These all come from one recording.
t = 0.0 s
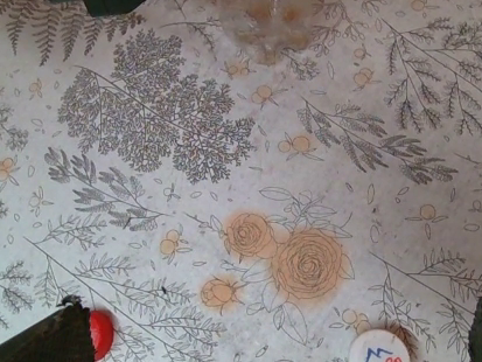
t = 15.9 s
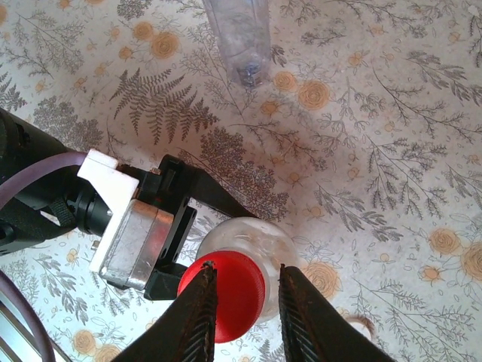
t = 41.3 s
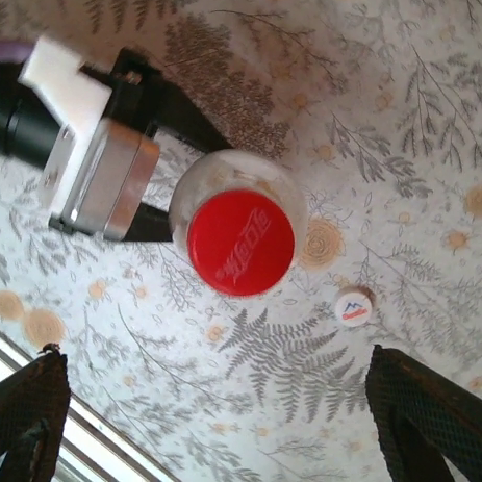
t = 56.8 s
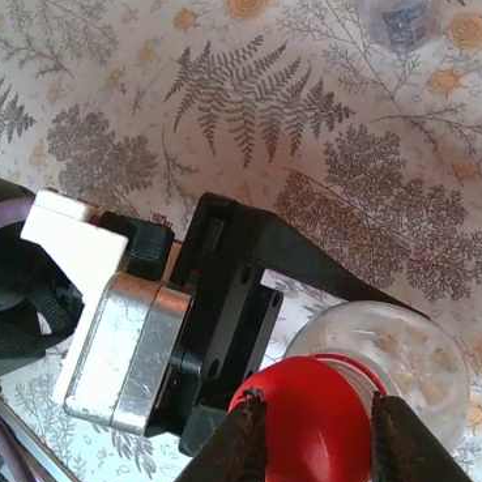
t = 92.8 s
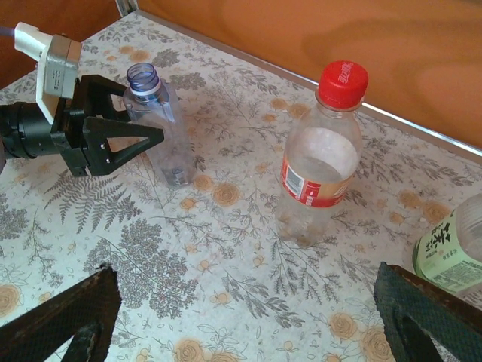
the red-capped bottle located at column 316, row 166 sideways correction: 5.6 centimetres to the right
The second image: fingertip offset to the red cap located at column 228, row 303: 0.6 centimetres to the left; 0.7 centimetres down; 0.3 centimetres back
